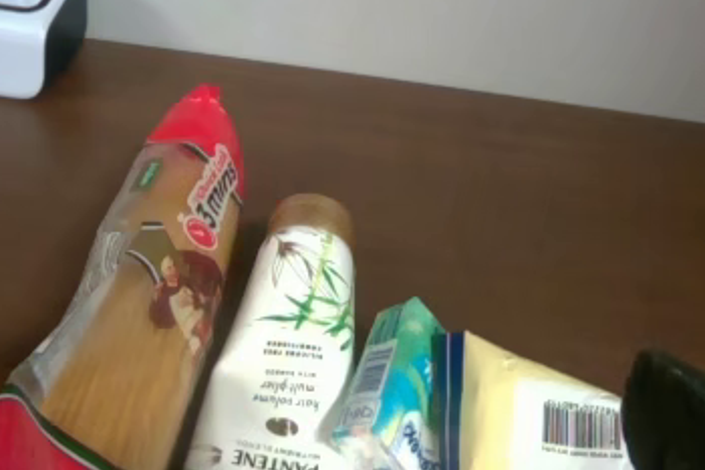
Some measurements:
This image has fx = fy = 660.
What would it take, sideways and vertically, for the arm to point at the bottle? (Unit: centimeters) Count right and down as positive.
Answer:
[-1.4, +13.7]
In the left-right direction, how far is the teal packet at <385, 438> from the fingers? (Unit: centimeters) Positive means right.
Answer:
+3.0
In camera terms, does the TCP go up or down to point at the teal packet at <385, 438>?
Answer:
down
